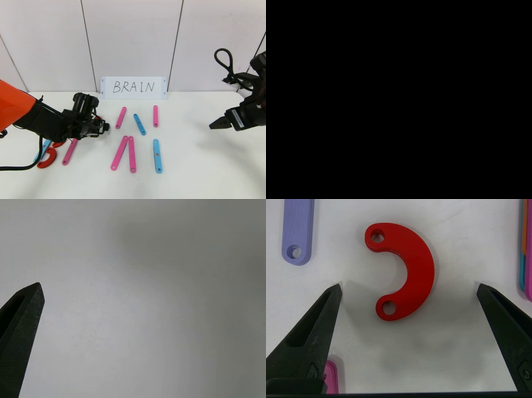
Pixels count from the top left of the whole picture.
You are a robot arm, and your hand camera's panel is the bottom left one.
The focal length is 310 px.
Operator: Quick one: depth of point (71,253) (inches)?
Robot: 10.4
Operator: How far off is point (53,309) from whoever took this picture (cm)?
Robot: 27.0
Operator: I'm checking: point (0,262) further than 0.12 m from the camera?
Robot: yes
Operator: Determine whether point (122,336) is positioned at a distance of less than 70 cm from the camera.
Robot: yes
